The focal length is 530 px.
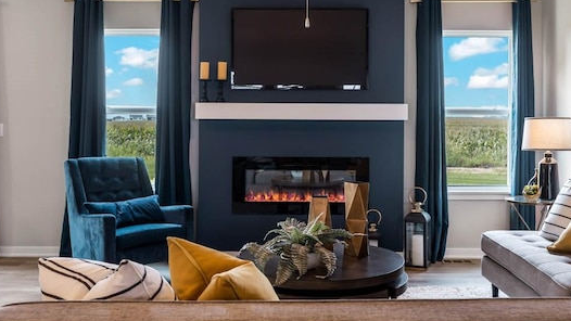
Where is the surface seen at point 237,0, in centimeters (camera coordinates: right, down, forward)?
(-44, -146, 479)

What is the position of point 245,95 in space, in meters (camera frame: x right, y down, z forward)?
(-0.36, -0.59, 4.81)

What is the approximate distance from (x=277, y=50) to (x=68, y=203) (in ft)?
7.11

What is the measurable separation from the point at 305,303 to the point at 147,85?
14.0 ft

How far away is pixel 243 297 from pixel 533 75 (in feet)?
14.4

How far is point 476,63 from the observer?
495 centimetres

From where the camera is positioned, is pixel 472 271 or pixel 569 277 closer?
pixel 569 277

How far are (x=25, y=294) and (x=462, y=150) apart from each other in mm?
3904

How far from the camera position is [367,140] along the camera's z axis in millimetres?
4790

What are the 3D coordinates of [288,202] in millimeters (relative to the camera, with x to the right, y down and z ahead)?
(27, 384, 4850)

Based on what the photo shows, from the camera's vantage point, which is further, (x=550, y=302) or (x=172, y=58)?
(x=172, y=58)

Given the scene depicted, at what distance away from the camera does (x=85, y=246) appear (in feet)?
13.0

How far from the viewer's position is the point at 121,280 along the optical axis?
130 centimetres

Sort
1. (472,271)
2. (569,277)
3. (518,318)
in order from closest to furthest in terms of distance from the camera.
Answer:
(518,318), (569,277), (472,271)

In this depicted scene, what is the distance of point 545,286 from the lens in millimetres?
2594

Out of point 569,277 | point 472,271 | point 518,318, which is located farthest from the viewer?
point 472,271

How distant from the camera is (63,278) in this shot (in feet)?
4.49

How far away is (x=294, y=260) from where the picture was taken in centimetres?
252

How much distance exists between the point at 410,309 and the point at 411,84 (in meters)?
4.02

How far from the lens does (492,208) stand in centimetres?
493

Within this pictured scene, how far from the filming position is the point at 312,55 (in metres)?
4.73

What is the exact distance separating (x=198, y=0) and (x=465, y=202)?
3.14 meters

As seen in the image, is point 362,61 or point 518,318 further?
point 362,61
